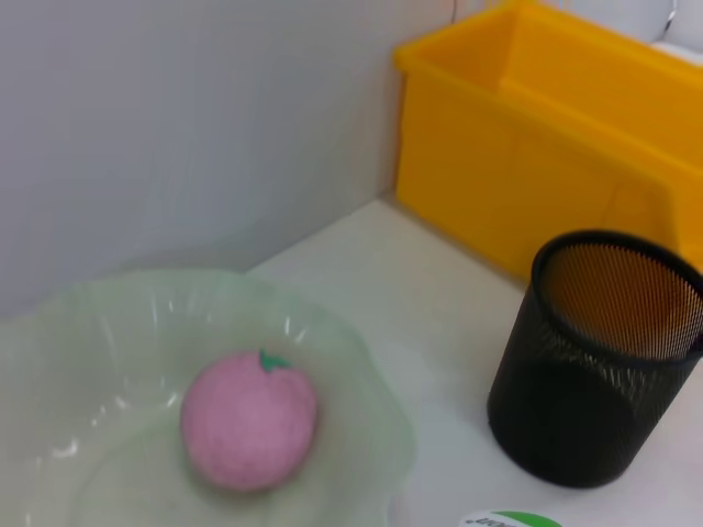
Is the pink peach near (250, 417) over 4 centimetres wide? yes
Horizontal position check: is the pink peach near (250, 417) right or left of the pale green fruit plate near (363, 363) in the image? left
